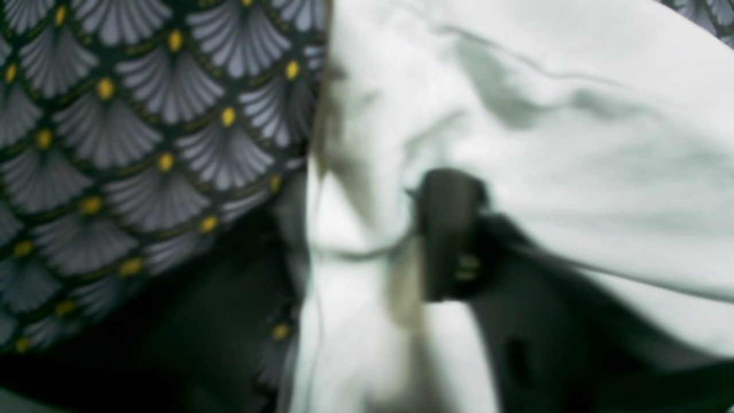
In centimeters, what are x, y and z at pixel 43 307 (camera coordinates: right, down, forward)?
(-10.6, 3.2, 9.8)

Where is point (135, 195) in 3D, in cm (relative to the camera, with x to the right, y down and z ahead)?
(-7.4, -0.4, 9.6)

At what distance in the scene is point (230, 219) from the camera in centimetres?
10.2

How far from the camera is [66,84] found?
0.287 ft

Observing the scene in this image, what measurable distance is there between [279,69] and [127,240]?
73mm

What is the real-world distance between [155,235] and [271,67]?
0.07 m

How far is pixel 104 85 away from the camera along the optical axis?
0.09 m

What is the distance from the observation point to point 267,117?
3.90 inches

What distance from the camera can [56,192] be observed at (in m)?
0.09

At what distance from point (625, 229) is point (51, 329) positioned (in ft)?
0.65

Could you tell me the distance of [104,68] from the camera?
0.09 meters

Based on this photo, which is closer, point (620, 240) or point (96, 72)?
point (96, 72)

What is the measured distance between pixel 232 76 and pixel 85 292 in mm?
84

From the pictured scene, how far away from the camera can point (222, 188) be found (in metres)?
0.10

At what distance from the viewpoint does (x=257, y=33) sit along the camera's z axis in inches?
3.66

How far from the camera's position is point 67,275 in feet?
0.32

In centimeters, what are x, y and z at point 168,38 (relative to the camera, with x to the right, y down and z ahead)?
(-5.9, -4.9, 8.9)

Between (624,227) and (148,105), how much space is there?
0.16m

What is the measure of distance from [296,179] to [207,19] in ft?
0.17
